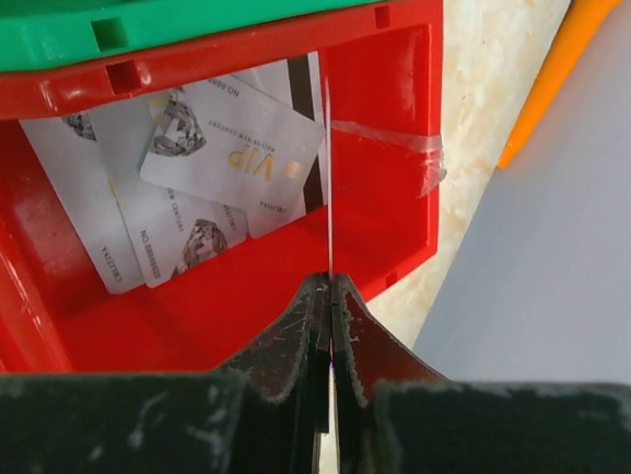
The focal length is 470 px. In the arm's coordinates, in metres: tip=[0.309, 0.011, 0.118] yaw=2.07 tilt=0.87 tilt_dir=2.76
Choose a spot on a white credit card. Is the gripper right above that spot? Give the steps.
White credit card: pixel (59, 137)
Where the gripper would land: (189, 204)
Offset right in the picture ≈ -0.047 m
Offset up in the picture ≈ 0.037 m
Picture right, in the arm's axes = (cos(yaw), sin(yaw)) = (cos(2.07), sin(2.07)) = (-0.479, 0.878)
Picture up, in the arm's axes = (-sin(yaw), cos(yaw)) = (-0.878, -0.479)
Move = offset right · picture right + offset up · picture up = -0.047 · (-0.479, 0.878) + 0.037 · (-0.878, -0.479) = (-0.010, -0.059) m
Goal = tip + move = (0.309, 0.011) + (-0.010, -0.059) = (0.299, -0.048) m
Length of the move = √((-0.010)² + (-0.059)²) = 0.060 m
Lined up (within 0.02 m)? 0.060 ≥ 0.02, so no
